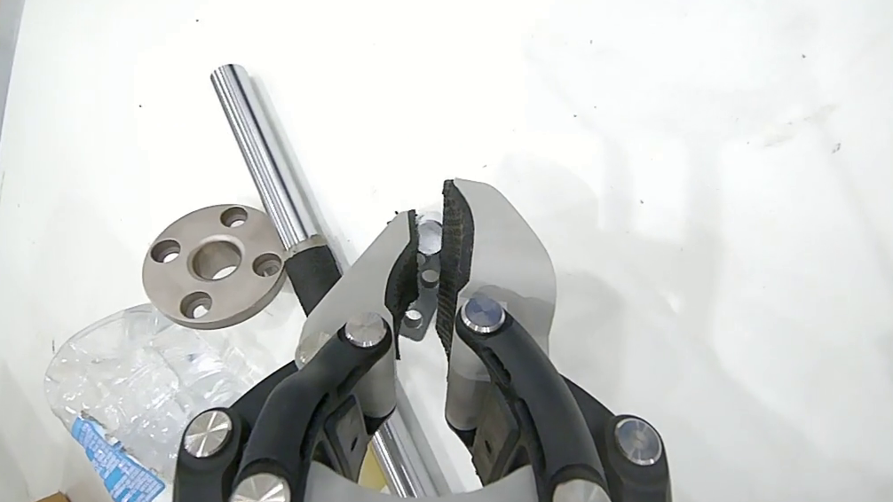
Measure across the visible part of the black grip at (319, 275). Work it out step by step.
Actual span ≈ 1.8 cm
Endpoints: (294, 287), (337, 267)
Span in pixels = √((337 − 294)² + (287 − 267)²) = 47 px
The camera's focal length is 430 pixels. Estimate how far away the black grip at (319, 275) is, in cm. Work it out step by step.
Depth = focal length × actual span ÷ span in pixels = 430 × 1.8 ÷ 47 = 16.5 cm
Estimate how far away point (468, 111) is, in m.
0.14
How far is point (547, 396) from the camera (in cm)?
6.8
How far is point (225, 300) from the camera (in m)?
0.16
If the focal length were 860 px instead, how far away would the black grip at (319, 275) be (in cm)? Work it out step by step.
Depth = focal length × actual span ÷ span in pixels = 860 × 1.8 ÷ 47 = 32.9 cm
